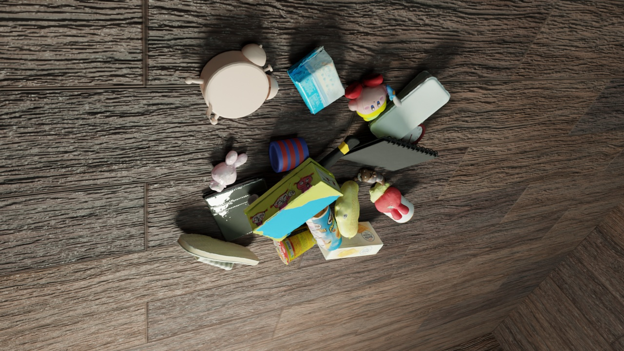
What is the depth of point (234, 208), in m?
1.18
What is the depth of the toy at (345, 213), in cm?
129.2
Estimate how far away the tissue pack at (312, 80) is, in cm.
96.3
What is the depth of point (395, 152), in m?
1.21
